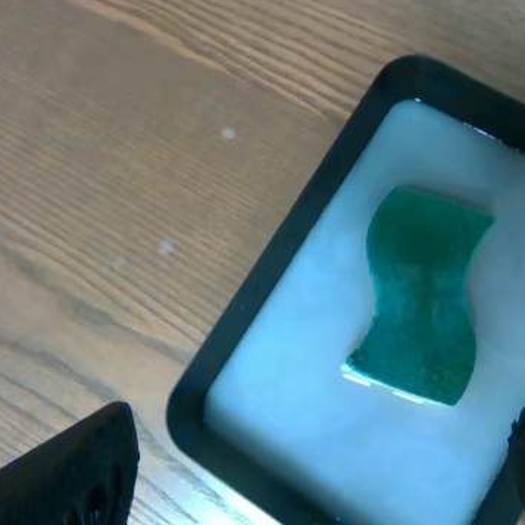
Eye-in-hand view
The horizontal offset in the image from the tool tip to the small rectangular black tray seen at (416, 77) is 5.7 cm right.
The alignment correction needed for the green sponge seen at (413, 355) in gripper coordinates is 4.9 cm right and 8.9 cm down.
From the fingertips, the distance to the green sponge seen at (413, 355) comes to 17.4 cm.
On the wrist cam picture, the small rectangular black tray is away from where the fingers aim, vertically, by 4.4 cm up.
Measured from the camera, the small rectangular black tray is 29.8 cm away.
